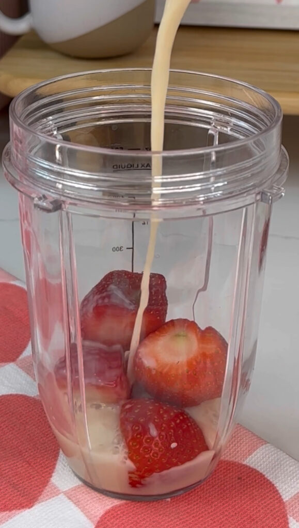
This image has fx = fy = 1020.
(1) teleop here, will the red strawberry located at [183, 363] fit between the pads at 7.9 centimetres open?
Solution: Yes
(2) what is distance of the red strawberry located at [183, 363] to the camera
(Unit: cm) Say it as you would aloud.
Solution: Thirty-seven centimetres
